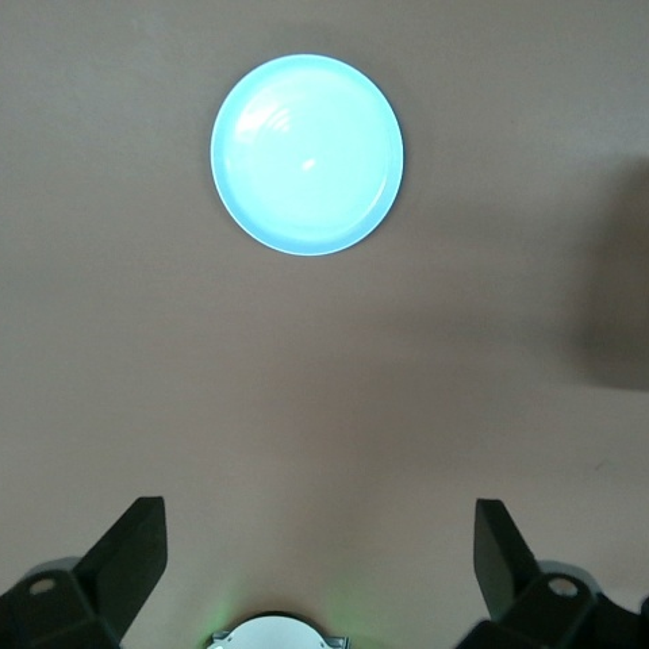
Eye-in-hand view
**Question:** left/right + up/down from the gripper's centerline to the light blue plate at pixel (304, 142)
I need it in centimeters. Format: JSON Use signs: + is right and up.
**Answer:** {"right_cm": -3.8, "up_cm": 21.4}

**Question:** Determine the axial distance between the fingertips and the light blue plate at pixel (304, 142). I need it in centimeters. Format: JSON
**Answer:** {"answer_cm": 36.8}

